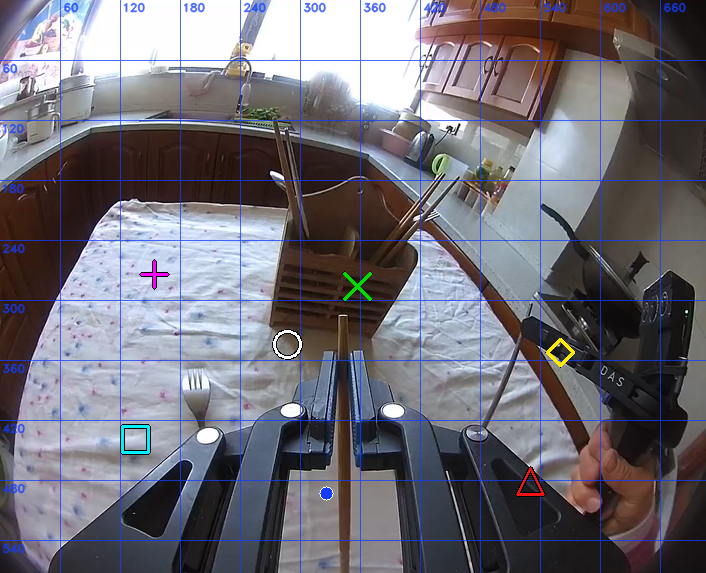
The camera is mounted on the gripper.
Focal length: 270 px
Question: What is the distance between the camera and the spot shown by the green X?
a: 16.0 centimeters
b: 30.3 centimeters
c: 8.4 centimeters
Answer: b

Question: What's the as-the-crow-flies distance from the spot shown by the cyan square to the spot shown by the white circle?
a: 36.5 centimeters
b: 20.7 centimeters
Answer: b

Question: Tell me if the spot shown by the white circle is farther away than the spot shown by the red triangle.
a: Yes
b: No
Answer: a

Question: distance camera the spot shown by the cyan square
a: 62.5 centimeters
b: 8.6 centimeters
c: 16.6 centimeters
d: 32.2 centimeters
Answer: c

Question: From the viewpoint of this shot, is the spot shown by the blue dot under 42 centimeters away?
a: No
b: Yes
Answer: b

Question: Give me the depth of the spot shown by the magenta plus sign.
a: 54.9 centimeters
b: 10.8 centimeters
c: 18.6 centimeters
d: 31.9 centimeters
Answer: d

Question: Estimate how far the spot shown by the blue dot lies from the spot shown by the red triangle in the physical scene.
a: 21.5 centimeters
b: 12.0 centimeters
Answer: a

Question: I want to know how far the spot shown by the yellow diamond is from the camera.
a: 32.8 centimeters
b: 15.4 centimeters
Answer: b

